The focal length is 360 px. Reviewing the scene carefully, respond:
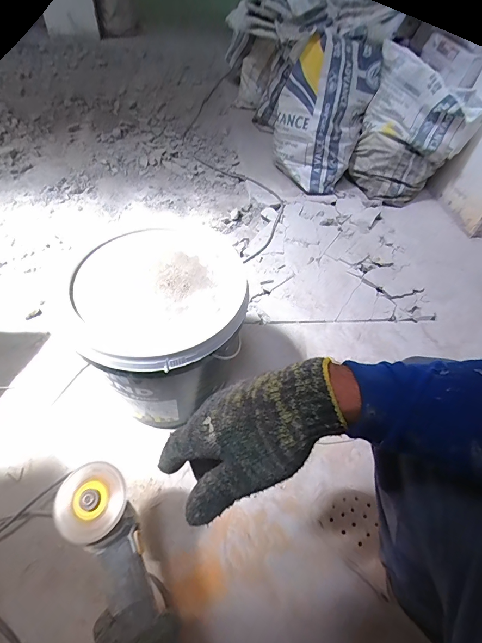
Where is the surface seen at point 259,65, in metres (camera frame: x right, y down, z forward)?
(0.086, -1.211, 1.682)

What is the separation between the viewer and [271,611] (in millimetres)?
586

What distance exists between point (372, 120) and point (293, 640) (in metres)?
1.44

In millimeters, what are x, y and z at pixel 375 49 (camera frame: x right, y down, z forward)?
(435, -882, 1154)

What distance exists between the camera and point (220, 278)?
0.60 m

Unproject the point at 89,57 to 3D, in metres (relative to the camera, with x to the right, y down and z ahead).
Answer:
(-0.930, -1.621, 2.181)

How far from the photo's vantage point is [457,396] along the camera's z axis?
0.26 meters

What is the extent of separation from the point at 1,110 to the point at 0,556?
1.83 meters

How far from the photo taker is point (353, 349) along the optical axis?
968mm

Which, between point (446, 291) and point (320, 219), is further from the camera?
point (320, 219)

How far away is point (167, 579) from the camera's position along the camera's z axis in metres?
0.60

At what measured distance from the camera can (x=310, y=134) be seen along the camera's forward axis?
49.35 inches

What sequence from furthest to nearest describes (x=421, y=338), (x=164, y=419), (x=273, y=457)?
(x=421, y=338) > (x=164, y=419) > (x=273, y=457)

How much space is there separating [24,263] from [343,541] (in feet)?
3.63

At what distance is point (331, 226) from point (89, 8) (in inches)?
83.94

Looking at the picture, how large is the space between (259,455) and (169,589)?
51.0cm

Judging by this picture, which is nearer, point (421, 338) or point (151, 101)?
point (421, 338)

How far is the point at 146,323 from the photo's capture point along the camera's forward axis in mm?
553

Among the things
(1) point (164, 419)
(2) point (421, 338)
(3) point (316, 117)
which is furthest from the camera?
(3) point (316, 117)

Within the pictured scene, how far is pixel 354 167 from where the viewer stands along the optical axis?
138.0 centimetres

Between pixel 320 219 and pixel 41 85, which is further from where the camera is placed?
pixel 41 85

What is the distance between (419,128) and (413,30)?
0.35m

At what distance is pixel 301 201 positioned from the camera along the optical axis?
1331mm
